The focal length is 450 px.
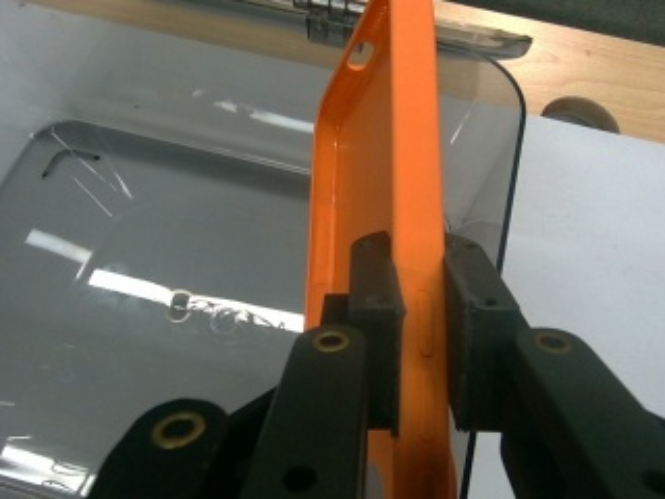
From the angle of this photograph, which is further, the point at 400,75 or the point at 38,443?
the point at 38,443

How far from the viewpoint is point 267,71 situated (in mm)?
263

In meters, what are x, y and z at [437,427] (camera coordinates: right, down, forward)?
(0.019, 0.032, 0.081)

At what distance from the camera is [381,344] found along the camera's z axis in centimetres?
7.5

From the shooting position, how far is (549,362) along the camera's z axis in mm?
62

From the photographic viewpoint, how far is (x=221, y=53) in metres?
0.269

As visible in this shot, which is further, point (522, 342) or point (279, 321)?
point (279, 321)

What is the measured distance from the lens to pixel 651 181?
227 mm

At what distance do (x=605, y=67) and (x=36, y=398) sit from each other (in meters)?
0.365

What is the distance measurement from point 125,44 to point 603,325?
300 millimetres

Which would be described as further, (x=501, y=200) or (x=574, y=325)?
(x=574, y=325)

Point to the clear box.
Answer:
(140, 260)

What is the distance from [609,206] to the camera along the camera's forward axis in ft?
0.729

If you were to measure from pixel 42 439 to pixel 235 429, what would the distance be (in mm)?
174

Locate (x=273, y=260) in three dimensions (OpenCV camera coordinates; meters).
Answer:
(-0.028, 0.005, 0.219)

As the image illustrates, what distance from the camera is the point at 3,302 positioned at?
21.5cm

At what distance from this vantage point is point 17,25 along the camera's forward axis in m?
0.277
